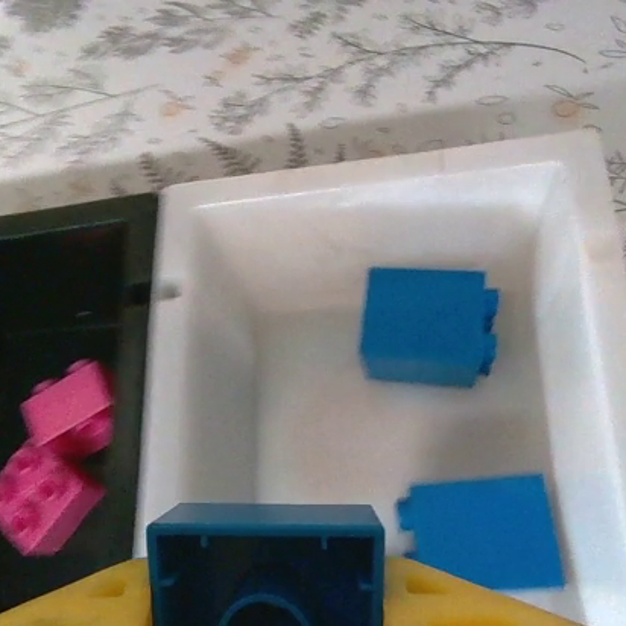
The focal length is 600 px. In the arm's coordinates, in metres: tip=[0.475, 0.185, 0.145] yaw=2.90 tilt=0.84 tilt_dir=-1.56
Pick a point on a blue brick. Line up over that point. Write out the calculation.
Blue brick: pixel (485, 531)
Spot straight below the gripper: (265, 590)
Offset right in the picture ≈ 0.041 m
Offset up in the picture ≈ 0.014 m
Picture right, in the arm's axes = (cos(yaw), sin(yaw)) = (cos(2.90), sin(2.90)) = (-0.971, 0.239)
Picture up, in the arm's axes = (-sin(yaw), cos(yaw)) = (-0.239, -0.971)
Move = offset right × picture right + offset up × picture up = 0.041 × (-0.971, 0.239) + 0.014 × (-0.239, -0.971) = (-0.043, -0.004) m
New position = tip + move = (0.475, 0.185) + (-0.043, -0.004) = (0.432, 0.181) m
Distance to move = √((-0.043)² + (-0.004)²) = 0.043 m
Lined up to begin with (within 0.02 m)? 0.043 ≥ 0.02, so no
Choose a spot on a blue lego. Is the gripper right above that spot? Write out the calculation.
Blue lego: pixel (265, 588)
Spot straight below the gripper: (265, 590)
Offset right in the picture ≈ 0.004 m
Offset up in the picture ≈ 0.000 m
Picture right, in the arm's axes = (cos(yaw), sin(yaw)) = (cos(2.90), sin(2.90)) = (-0.971, 0.239)
Picture up, in the arm's axes = (-sin(yaw), cos(yaw)) = (-0.239, -0.971)
Move = offset right × picture right + offset up × picture up = 0.004 × (-0.971, 0.239) + 0.000 × (-0.239, -0.971) = (-0.004, 0.001) m
New position = tip + move = (0.475, 0.185) + (-0.004, 0.001) = (0.471, 0.186) m
Distance to move = √((-0.004)² + 0.001²) = 0.004 m
Lined up (within 0.02 m)? 0.004 < 0.02, so yes
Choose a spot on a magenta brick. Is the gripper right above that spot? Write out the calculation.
Magenta brick: pixel (38, 500)
Spot straight below the gripper: (265, 590)
Offset right in the picture ≈ -0.115 m
Offset up in the picture ≈ 0.032 m
Picture right, in the arm's axes = (cos(yaw), sin(yaw)) = (cos(2.90), sin(2.90)) = (-0.971, 0.239)
Picture up, in the arm's axes = (-sin(yaw), cos(yaw)) = (-0.239, -0.971)
Move = offset right × picture right + offset up × picture up = -0.115 × (-0.971, 0.239) + 0.032 × (-0.239, -0.971) = (0.104, -0.059) m
New position = tip + move = (0.475, 0.185) + (0.104, -0.059) = (0.579, 0.126) m
Distance to move = √(0.104² + (-0.059)²) = 0.120 m
Lined up (within 0.02 m)? 0.120 ≥ 0.02, so no
